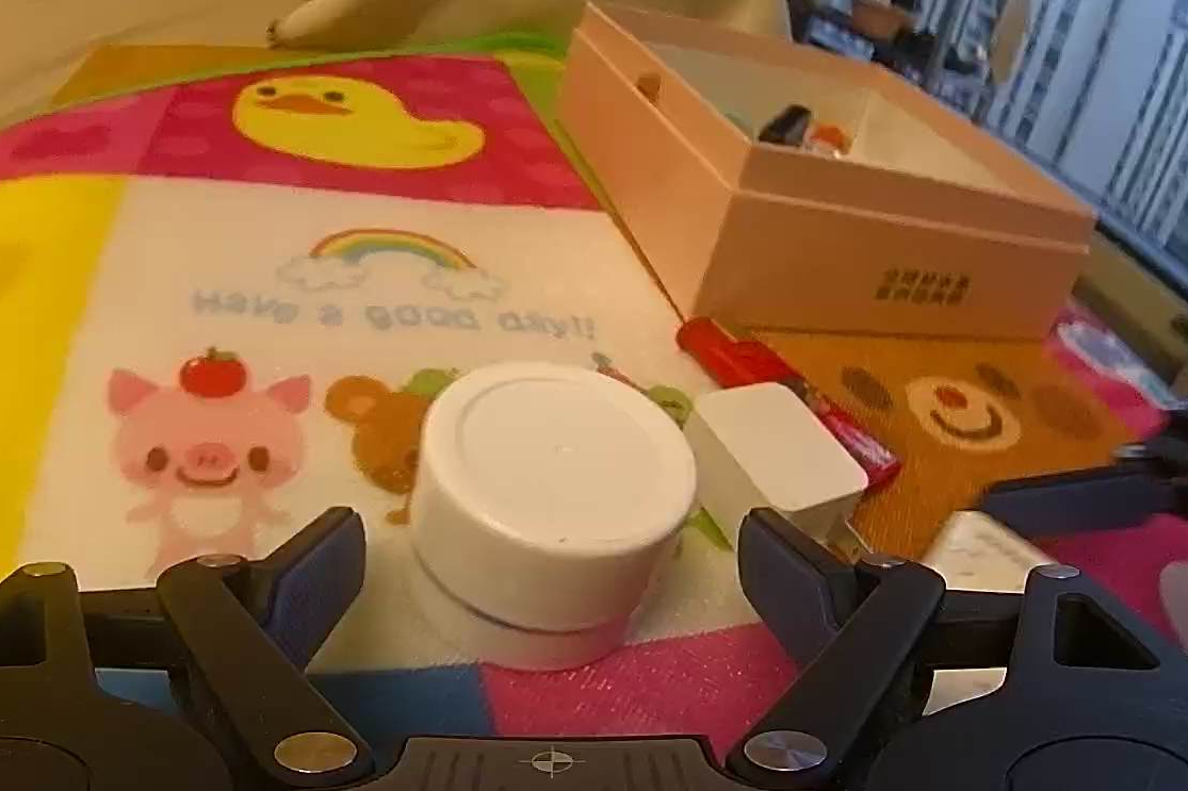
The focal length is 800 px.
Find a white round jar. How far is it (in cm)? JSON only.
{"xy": [555, 477], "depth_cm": 14.3}
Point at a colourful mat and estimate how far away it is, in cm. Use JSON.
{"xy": [14, 306], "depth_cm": 19.7}
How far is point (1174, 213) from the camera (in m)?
1.754
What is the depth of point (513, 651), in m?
0.146
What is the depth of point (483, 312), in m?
0.250
